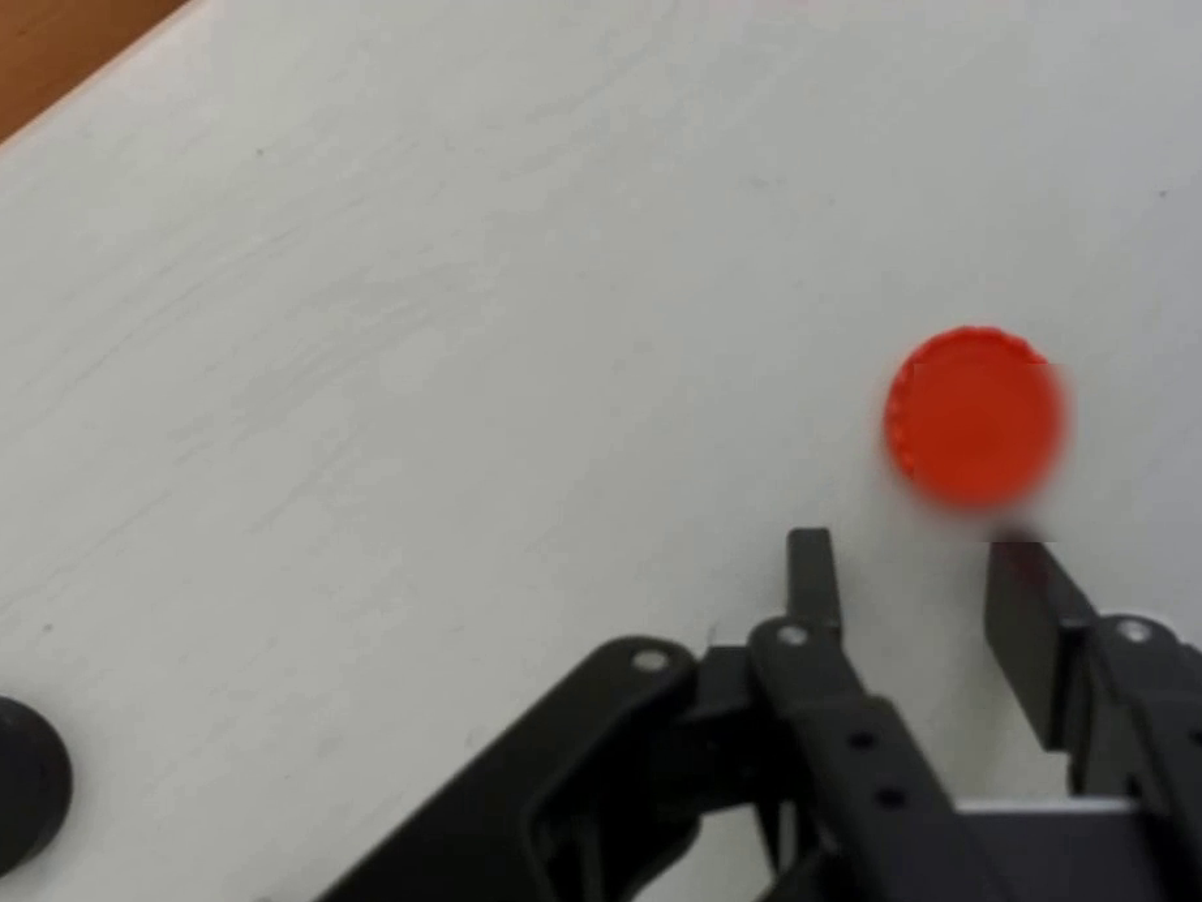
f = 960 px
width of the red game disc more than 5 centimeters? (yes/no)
no
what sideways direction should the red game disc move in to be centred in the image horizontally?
left
